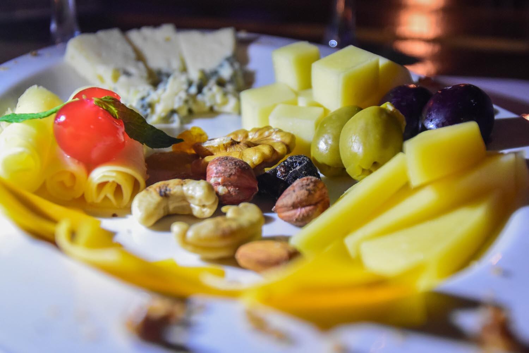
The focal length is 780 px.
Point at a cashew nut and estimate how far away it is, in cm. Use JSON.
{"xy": [222, 232], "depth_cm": 23.0}
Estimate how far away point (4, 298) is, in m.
0.208
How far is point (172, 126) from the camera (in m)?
0.335
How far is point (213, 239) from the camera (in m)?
0.229
